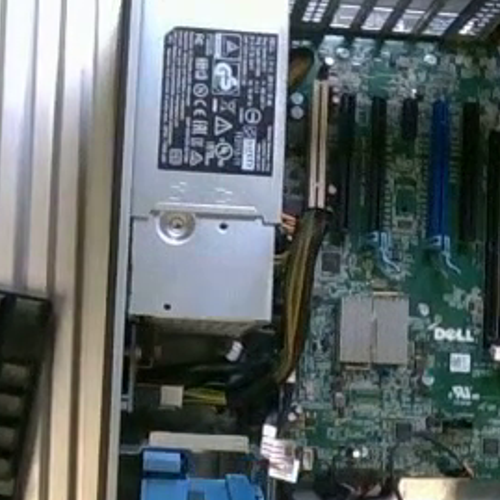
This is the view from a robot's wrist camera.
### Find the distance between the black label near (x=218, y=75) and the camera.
Close to 0.325 m.

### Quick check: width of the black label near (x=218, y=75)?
I'd estimate 0.050 m.

